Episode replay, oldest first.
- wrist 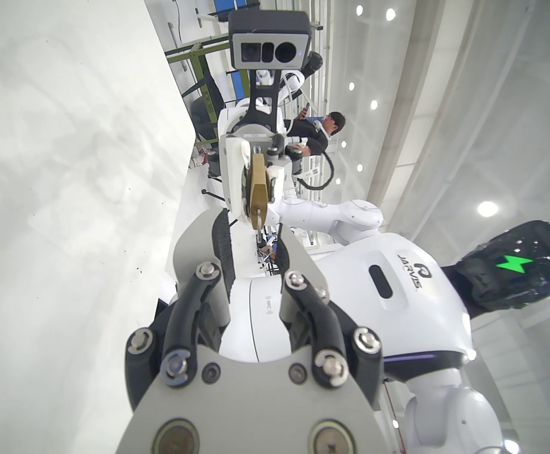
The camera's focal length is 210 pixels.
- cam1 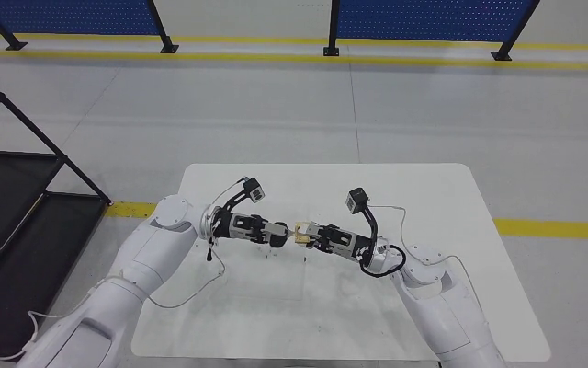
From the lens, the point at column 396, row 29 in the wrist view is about 136 inches away.
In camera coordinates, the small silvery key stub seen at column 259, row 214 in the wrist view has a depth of 5 inches.
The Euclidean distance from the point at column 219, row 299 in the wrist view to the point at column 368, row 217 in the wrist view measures 23 inches.
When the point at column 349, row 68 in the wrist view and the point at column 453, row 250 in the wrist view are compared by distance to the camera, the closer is the point at column 453, row 250 in the wrist view.
